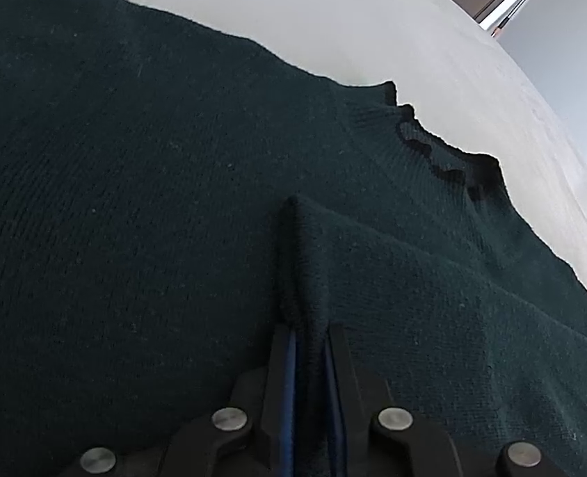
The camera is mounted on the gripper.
<question>How far into the scene is point (382, 272), counting from the camera, in centimeters? Digits only.</question>
<answer>15.5</answer>
<question>Find the distance between point (188, 39) and point (22, 335). Report lengths in centimeters. Digits only.</question>
<answer>13.2</answer>
<question>what depth is point (229, 436) at
Report lengths in centimeters. Digits only.</question>
<answer>7.2</answer>
<question>Point (345, 160) is how far from the camera, in centimeters? Digits only.</question>
<answer>18.6</answer>
